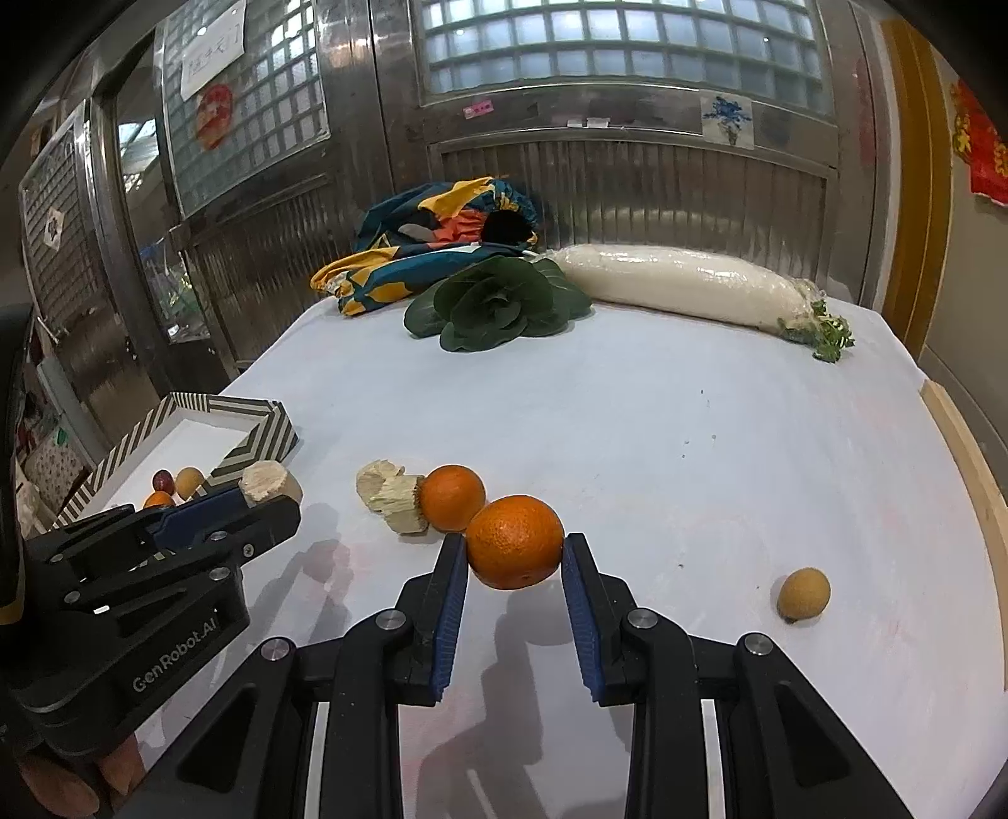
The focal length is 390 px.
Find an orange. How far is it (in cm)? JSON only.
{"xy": [516, 535], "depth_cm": 11.4}
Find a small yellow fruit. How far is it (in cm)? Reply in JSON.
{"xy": [803, 598], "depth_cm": 11.8}
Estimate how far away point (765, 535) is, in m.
0.16
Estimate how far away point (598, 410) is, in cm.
25.2
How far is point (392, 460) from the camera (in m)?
0.24
